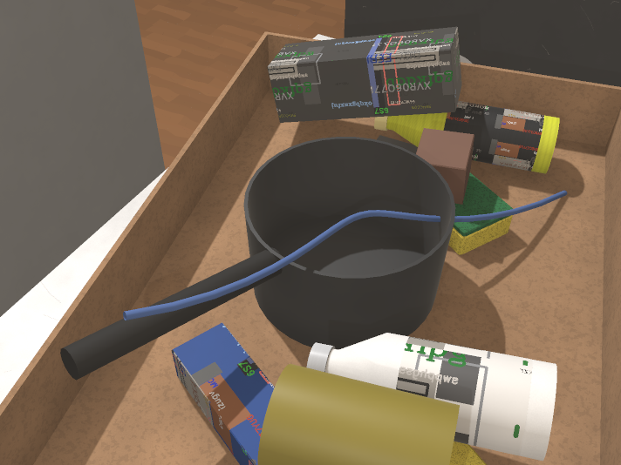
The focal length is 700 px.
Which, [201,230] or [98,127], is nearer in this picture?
[201,230]

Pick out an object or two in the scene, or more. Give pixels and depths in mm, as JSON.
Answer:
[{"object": "pot", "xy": [296, 217], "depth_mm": 670}, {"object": "cube", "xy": [448, 157], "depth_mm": 633}, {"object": "bottle", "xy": [460, 376], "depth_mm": 443}, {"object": "box", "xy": [368, 76], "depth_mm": 700}]

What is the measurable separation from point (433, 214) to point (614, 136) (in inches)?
10.11

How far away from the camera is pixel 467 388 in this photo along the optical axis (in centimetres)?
43.9

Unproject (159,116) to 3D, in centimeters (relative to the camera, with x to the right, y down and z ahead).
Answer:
(-44.0, -33.8, 202.9)

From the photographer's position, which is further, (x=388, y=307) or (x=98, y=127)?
(x=98, y=127)

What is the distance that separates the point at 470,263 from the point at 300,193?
17.0 centimetres

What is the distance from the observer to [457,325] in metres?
0.595

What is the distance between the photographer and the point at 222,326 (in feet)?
1.791

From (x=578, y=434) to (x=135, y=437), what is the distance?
1.083ft

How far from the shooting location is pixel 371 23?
3.352 ft

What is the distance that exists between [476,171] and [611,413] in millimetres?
308

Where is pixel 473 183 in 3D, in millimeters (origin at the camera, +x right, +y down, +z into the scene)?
(157, -48, 679)

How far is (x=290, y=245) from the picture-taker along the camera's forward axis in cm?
65.6

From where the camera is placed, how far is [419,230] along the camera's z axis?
0.645m

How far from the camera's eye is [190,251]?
655 millimetres

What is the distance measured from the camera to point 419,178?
24.19 inches
